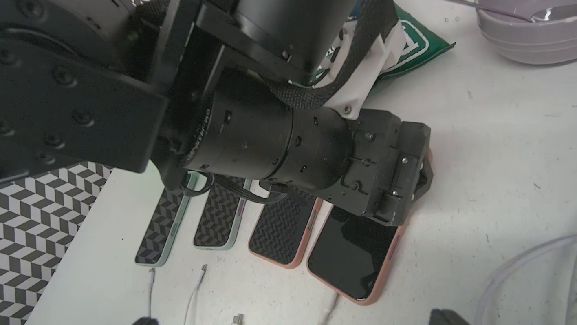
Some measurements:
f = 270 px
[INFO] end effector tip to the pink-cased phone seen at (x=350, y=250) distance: 6 inches
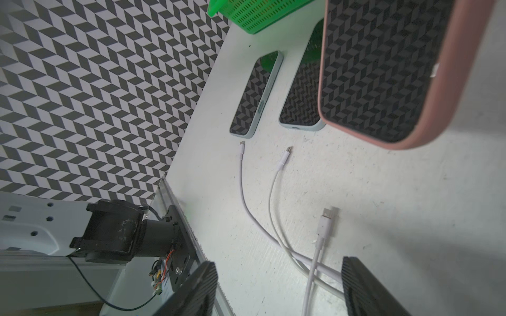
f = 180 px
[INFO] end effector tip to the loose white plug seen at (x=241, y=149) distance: 8 inches
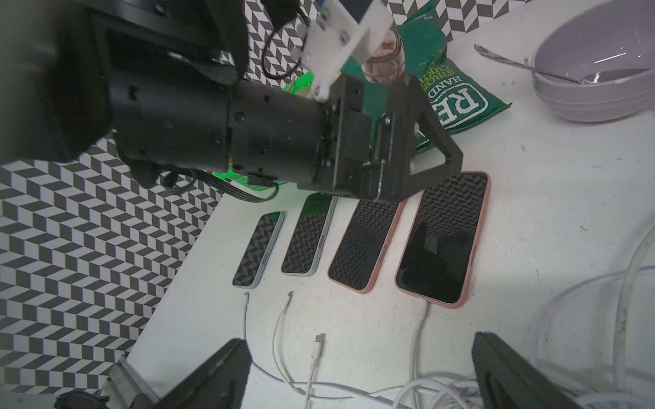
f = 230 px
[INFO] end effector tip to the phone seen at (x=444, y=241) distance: 7 inches
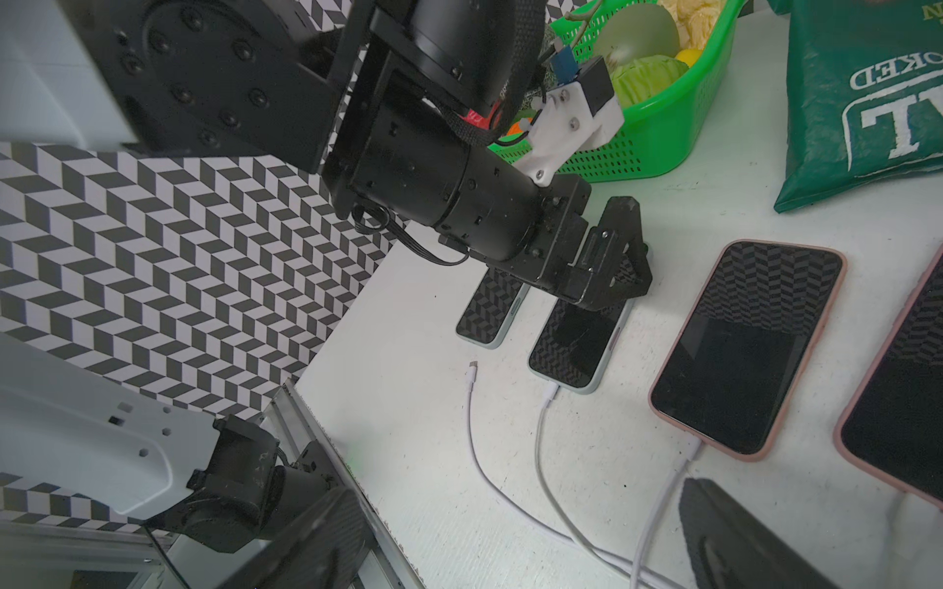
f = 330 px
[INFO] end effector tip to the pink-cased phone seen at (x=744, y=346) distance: 8 inches
